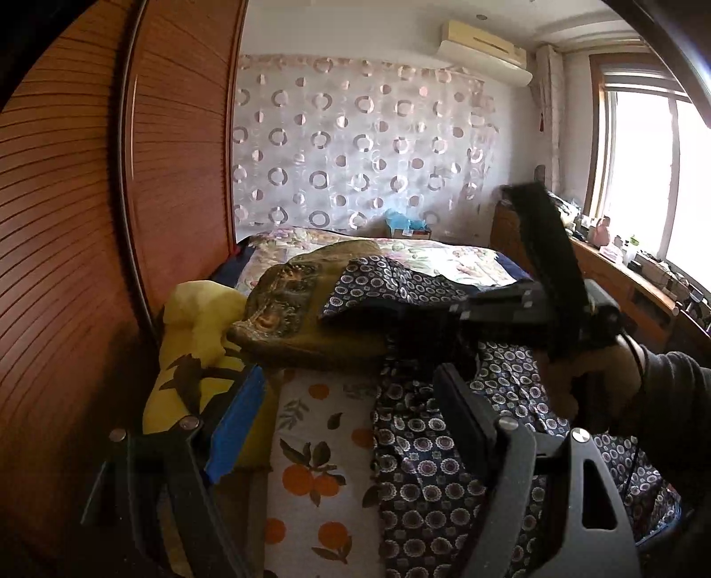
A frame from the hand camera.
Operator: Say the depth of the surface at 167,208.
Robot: It's about 0.62 meters away.
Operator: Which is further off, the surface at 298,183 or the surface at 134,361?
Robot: I think the surface at 298,183.
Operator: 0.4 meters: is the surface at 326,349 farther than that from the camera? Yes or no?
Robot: no
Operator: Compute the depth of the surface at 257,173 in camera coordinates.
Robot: 1.84 meters.
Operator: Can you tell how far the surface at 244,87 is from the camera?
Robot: Depth: 1.48 meters.
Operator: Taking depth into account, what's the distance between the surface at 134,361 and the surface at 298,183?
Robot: Estimated: 1.73 meters.
